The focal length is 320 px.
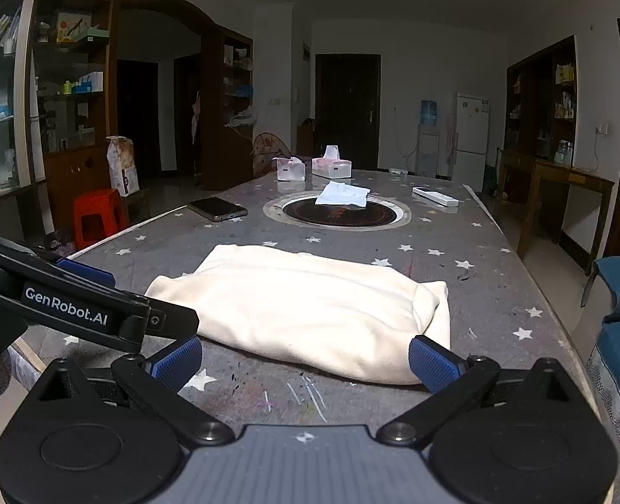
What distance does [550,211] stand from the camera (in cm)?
260.8

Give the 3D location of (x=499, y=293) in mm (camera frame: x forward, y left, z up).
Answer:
(339, -231, -49)

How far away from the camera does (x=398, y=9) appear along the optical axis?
3.614m

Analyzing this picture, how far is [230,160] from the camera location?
399.5 cm

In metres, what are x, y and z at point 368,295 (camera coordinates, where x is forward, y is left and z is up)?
(0.291, -0.054, -0.040)

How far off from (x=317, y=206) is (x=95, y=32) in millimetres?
2423

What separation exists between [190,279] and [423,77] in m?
5.036

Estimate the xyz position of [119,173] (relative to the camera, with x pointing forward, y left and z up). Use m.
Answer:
(1.961, 1.363, 0.571)

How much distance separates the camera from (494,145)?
4079mm

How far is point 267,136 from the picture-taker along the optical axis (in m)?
4.244

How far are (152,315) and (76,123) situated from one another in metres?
2.588

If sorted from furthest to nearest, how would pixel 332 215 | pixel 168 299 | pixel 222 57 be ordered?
pixel 222 57, pixel 332 215, pixel 168 299

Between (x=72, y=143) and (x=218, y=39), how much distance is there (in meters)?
2.441

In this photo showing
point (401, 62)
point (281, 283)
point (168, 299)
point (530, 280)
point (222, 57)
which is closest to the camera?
point (168, 299)

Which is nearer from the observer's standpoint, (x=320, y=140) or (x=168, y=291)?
(x=168, y=291)

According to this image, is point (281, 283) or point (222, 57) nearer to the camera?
point (281, 283)

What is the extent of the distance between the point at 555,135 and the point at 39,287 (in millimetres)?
3841

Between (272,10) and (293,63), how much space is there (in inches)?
35.76

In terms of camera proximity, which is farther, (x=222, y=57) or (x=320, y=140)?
(x=320, y=140)

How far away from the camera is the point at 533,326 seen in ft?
0.901

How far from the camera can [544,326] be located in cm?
27.2

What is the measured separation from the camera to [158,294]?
0.271 meters

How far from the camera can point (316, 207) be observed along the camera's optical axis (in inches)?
26.89
